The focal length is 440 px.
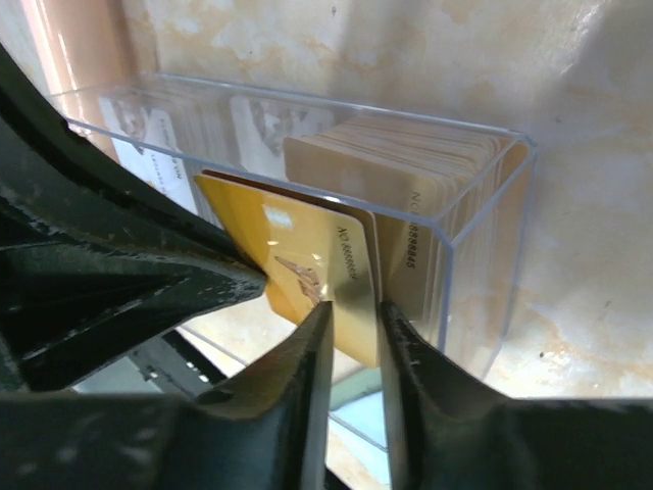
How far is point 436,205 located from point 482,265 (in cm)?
4.6

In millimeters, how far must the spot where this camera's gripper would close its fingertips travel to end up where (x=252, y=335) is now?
181

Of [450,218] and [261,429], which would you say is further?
[450,218]

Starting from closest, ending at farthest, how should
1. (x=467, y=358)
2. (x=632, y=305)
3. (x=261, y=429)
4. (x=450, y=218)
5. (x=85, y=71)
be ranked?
(x=261, y=429) < (x=450, y=218) < (x=632, y=305) < (x=467, y=358) < (x=85, y=71)

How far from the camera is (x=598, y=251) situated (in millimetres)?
130

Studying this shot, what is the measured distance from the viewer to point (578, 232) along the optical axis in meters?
0.131

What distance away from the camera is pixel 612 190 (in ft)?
0.388

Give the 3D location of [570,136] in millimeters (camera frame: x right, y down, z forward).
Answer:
(70, -31, 119)

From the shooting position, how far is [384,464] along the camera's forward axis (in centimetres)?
28.7

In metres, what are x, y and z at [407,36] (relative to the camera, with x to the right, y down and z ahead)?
(0.026, -0.065, 0.136)

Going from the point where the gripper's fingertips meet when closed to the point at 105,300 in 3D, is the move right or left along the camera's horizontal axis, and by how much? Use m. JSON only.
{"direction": "left", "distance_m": 0.076}

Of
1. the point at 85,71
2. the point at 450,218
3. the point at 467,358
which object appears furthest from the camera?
the point at 85,71

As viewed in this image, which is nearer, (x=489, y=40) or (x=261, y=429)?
(x=261, y=429)

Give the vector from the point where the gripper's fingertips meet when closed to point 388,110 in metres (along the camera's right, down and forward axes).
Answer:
(0.011, -0.069, 0.006)

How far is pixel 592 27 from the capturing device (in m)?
0.104

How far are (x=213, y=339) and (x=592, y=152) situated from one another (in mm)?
313

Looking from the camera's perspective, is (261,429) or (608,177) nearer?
(261,429)

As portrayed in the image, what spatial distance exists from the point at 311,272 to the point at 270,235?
17 millimetres

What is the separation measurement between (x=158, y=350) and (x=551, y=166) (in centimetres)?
42.7

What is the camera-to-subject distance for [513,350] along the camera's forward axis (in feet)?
0.560

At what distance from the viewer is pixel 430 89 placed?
0.140 metres

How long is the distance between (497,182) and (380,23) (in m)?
0.064

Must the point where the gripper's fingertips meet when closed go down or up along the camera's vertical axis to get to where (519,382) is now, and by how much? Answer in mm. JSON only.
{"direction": "down", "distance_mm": 36}

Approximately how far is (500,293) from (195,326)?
11.04 inches

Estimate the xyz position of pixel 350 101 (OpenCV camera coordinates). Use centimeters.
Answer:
(0.9, -5.3, 16.3)

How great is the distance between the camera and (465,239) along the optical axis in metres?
0.118

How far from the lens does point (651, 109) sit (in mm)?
103
